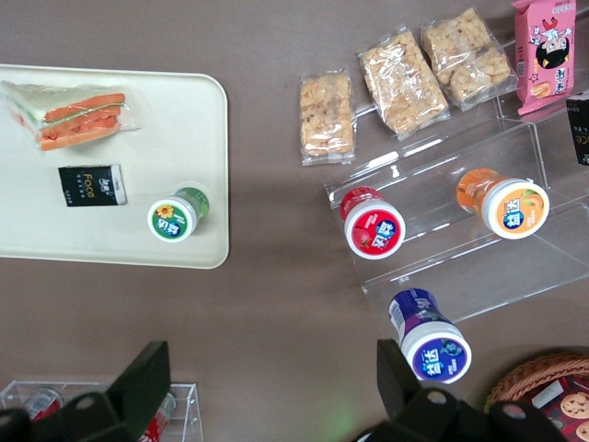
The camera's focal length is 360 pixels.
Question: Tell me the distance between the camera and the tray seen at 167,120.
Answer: I'd say 18.3 inches.

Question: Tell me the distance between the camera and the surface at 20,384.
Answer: I'd say 23.6 inches.

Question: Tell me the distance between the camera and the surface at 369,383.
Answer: I'd say 23.0 inches.

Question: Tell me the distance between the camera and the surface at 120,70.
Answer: I'd say 17.4 inches.

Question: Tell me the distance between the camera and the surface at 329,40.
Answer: I'd say 17.0 inches.

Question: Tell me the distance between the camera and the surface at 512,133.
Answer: I'd say 18.0 inches.

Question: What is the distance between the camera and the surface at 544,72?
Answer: Its depth is about 14.8 inches.

